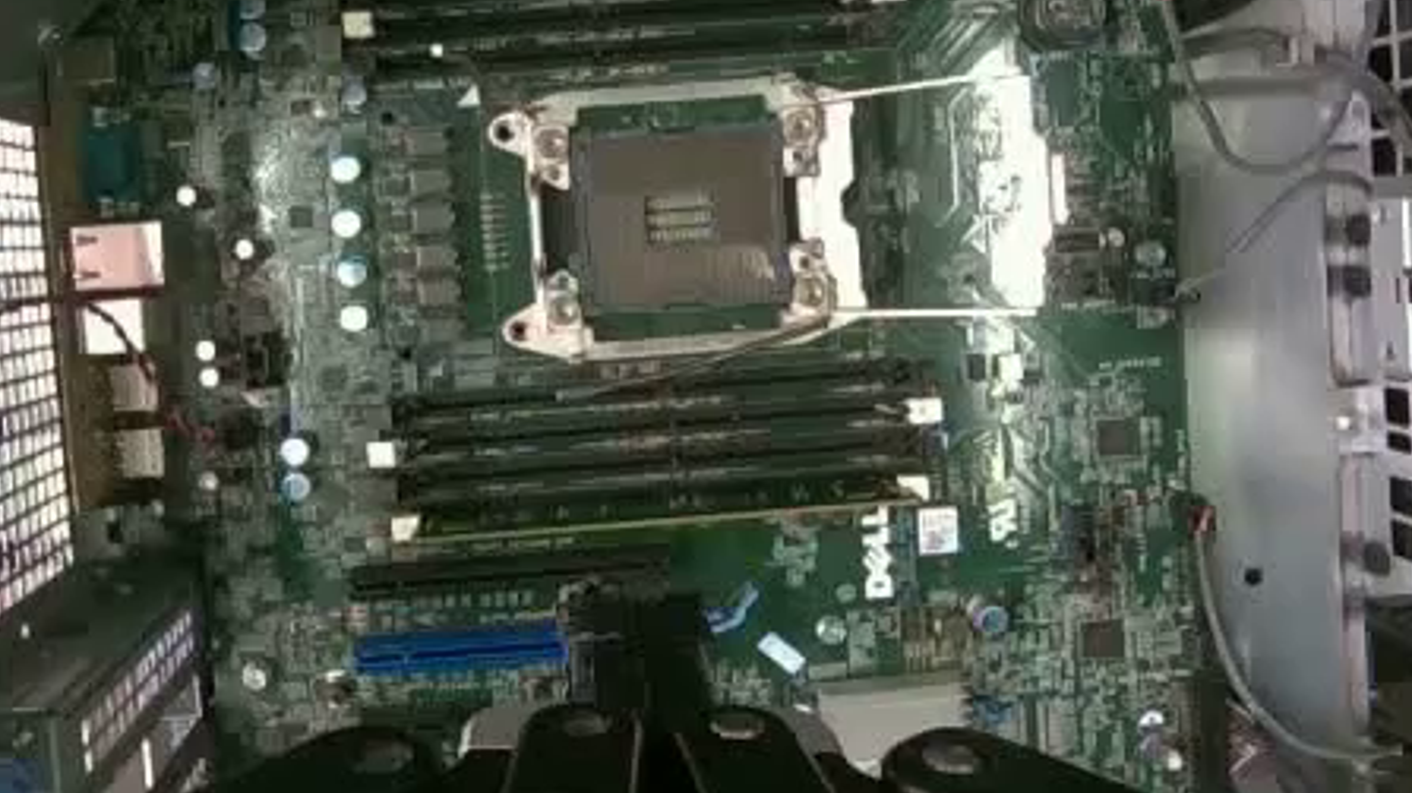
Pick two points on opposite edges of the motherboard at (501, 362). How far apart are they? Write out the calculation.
Real size ≈ 30.5 cm
Edge pixels: (71, 379), (1179, 337)
Size in pixels = √((1179 - 71)² + (379 - 337)²) = 1109 px
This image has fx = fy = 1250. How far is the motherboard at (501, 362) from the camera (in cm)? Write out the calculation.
Depth = focal length × real size / size in pixels = 1250 × 30.5 / 1109 = 34.4 cm
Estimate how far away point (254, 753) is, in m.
0.353
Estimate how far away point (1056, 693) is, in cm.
35.6
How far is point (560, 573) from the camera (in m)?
0.349
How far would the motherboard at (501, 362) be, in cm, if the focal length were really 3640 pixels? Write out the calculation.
Depth = focal length × real size / size in pixels = 3640 × 30.5 / 1109 = 100.1 cm
